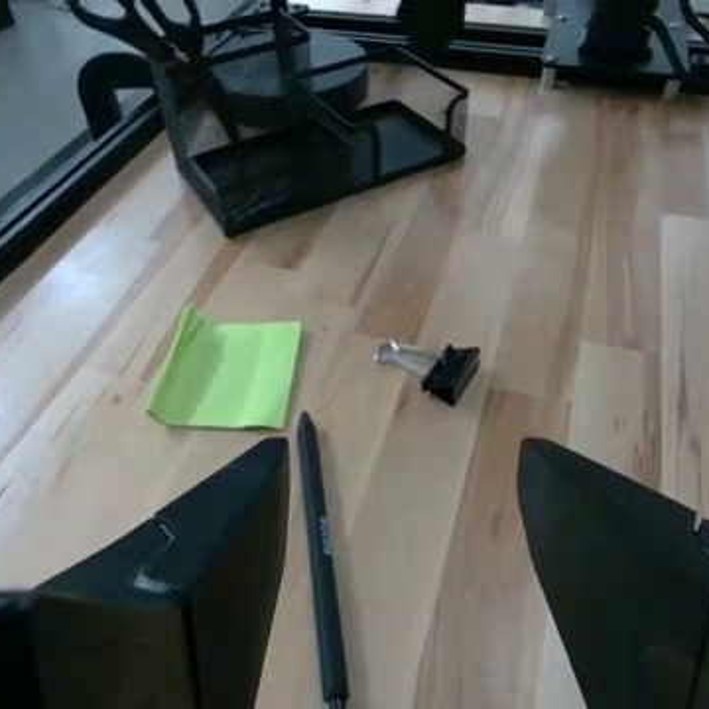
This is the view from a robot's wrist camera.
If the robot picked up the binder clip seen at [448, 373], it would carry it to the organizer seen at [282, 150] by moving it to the left in the frame.
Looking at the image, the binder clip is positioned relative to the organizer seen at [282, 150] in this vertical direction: down.
